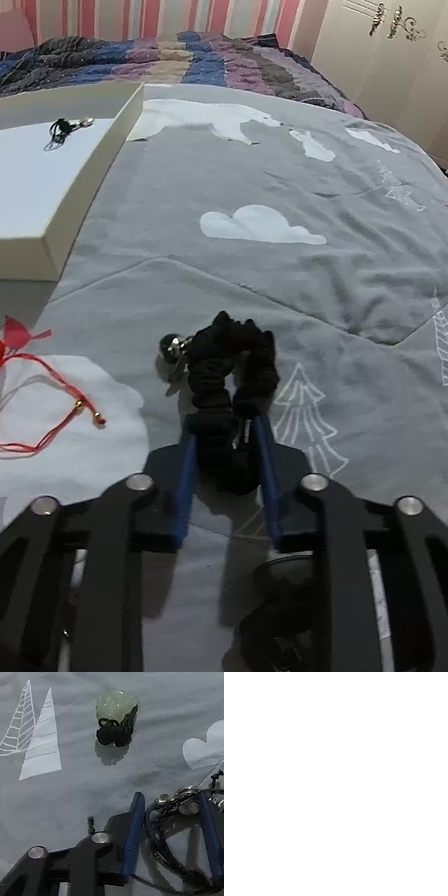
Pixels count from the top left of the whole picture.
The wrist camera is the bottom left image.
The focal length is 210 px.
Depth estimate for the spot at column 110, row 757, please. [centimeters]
Around 15.4 centimeters
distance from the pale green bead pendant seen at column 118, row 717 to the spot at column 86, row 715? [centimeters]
Around 2.9 centimeters
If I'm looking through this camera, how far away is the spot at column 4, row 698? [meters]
Around 0.182 meters
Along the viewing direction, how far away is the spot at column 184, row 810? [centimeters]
Around 12.9 centimeters
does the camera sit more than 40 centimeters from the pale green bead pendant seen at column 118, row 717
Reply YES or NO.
NO
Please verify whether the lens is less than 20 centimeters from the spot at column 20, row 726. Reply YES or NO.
YES
